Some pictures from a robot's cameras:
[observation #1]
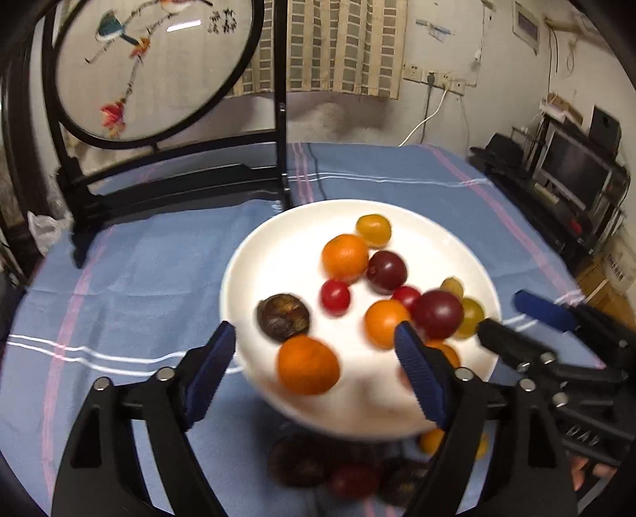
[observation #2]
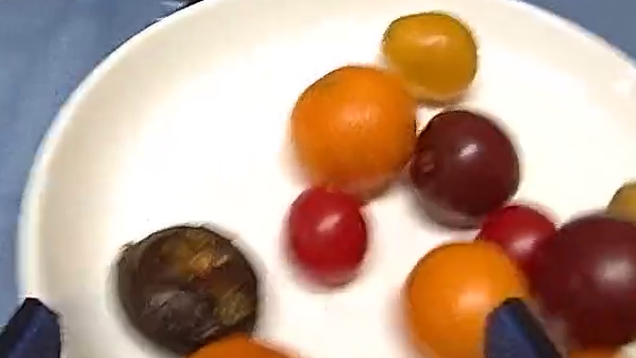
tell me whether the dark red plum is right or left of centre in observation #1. right
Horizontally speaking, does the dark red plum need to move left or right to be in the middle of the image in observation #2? left
